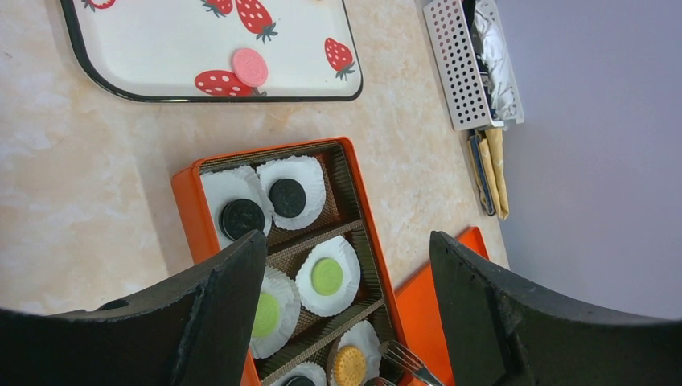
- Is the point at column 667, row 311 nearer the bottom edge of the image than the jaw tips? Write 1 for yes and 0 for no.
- 1.
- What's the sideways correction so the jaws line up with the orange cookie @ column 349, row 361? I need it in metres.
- Close to 0.003 m to the right.
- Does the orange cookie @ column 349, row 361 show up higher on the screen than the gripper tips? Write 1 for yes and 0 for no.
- 0.
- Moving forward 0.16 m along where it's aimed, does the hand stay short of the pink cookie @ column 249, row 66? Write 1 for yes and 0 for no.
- 1
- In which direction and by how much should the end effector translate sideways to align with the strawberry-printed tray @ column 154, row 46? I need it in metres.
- I'd say 0.189 m to the left.
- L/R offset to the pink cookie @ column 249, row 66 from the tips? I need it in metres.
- Close to 0.113 m to the left.
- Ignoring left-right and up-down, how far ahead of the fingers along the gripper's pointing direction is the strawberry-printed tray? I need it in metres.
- Approximately 0.246 m.
